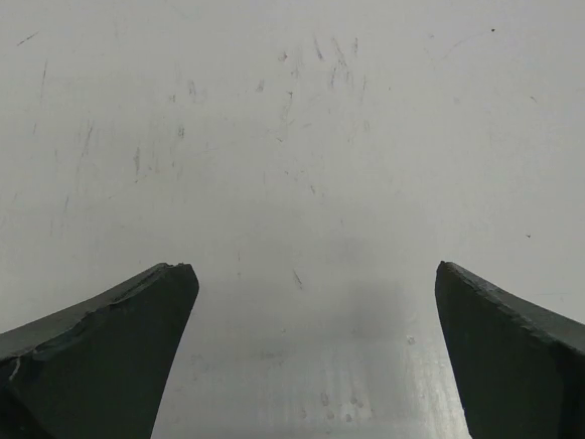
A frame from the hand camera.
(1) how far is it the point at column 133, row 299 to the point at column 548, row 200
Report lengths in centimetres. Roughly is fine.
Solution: Somewhere around 20 centimetres.
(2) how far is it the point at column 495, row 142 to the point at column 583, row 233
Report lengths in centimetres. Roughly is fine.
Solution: Somewhere around 6 centimetres.
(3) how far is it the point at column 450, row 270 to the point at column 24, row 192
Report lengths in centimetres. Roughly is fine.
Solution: Somewhere around 22 centimetres.
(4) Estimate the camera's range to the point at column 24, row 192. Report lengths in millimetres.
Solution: Depth: 233 millimetres.
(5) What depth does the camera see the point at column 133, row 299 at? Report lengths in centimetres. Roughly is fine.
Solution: Estimated at 11 centimetres.
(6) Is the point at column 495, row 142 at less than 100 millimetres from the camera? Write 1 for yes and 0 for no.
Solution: 0
